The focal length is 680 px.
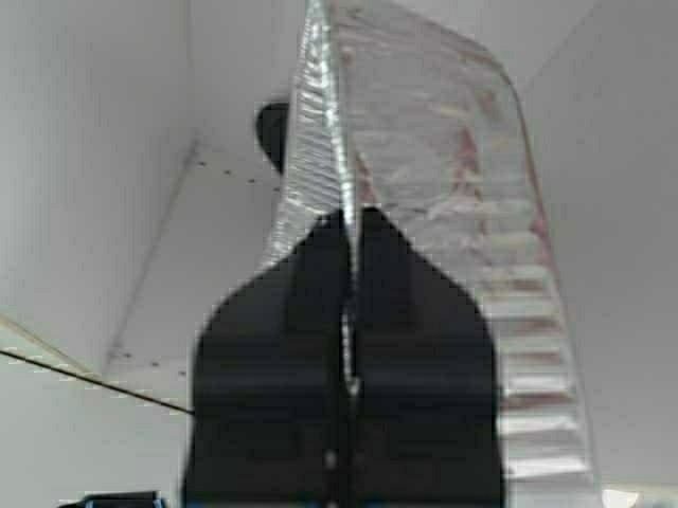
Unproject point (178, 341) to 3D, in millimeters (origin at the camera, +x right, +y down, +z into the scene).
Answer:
(-243, 133, 872)

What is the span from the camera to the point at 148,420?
2.737ft

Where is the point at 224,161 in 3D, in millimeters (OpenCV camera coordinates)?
(-197, -105, 928)

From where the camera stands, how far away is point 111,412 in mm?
824

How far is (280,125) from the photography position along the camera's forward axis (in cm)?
79.5

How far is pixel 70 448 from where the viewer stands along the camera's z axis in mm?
801

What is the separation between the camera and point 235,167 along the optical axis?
3.070ft

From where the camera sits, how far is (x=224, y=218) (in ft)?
3.019

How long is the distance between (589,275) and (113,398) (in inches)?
22.86

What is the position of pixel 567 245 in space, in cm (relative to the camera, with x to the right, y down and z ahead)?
(21.3, 0.7, 73.2)

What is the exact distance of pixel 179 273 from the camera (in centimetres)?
89.1

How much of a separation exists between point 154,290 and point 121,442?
7.50 inches

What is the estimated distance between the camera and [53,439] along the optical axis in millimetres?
798

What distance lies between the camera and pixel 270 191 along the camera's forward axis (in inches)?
37.35

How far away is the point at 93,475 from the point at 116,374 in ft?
0.393

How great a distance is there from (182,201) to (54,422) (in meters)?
0.314
